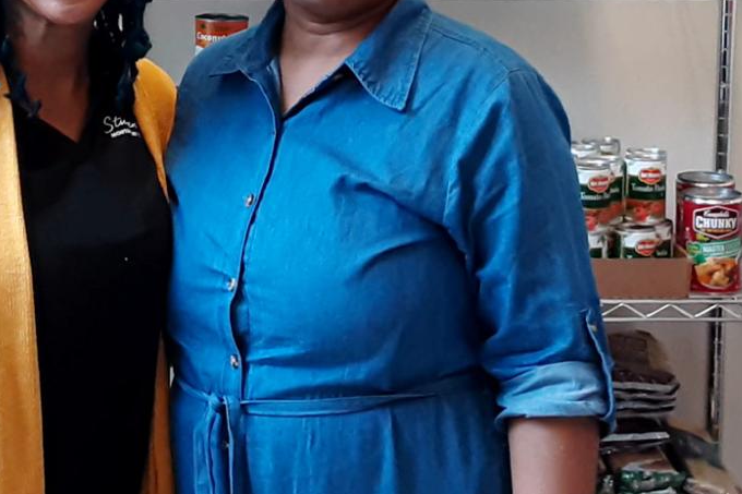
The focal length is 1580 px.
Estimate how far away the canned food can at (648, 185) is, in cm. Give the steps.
Edges: (645, 147), (645, 222)
Actual span ≈ 11.4 cm
Apparent span = 222 - 147 = 75 px
Depth = focal length · actual span / apparent span = 1580 · 11.4 / 75 = 240.2 cm
